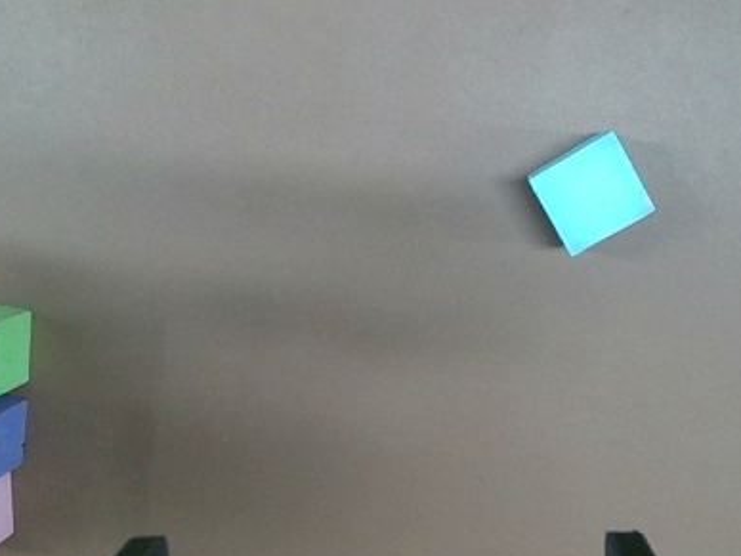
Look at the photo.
[request] What would you say the width of the light blue block at x=591, y=193 is? Answer in m.
[reply] 0.065 meters.
